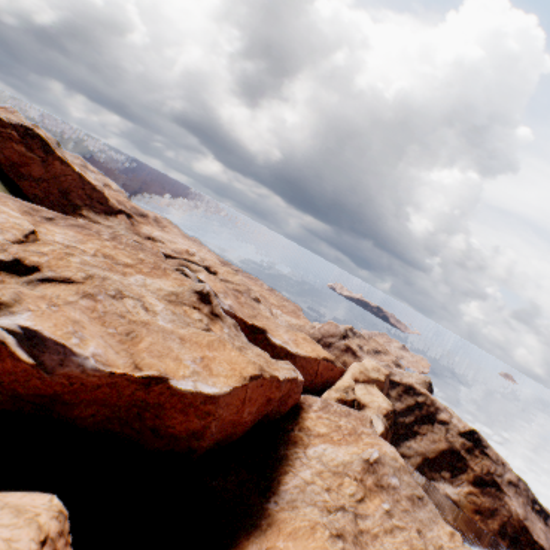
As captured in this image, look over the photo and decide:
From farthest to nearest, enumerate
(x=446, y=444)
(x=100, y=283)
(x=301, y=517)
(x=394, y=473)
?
(x=446, y=444)
(x=394, y=473)
(x=100, y=283)
(x=301, y=517)

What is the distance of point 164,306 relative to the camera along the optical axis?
162ft

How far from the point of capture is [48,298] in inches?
1366

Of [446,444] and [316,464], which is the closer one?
[316,464]

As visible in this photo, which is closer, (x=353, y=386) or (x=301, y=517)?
(x=301, y=517)

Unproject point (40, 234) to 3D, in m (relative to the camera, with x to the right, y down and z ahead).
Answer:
(-23.86, -4.43, 54.08)

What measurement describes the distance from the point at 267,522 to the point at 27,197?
5250 centimetres

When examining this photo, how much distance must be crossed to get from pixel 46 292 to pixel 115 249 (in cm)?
2362

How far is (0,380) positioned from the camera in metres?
30.3

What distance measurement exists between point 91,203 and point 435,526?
6339 cm

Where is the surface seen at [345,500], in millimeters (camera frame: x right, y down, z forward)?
(6549, 19869, 43559)

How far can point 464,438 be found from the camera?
7352 centimetres

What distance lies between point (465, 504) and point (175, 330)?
170ft

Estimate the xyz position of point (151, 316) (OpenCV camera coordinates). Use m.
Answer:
(-10.53, 3.55, 44.94)

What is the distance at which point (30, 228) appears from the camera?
4910cm

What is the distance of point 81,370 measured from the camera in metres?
31.9

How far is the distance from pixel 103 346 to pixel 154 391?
4.61 m

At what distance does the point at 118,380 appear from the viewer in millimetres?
33182

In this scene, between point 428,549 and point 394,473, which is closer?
point 428,549

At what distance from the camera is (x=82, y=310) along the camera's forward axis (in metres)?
38.0

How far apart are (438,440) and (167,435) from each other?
51.4m

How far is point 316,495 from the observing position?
42849mm

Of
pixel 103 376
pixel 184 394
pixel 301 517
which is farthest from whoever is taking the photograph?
pixel 301 517
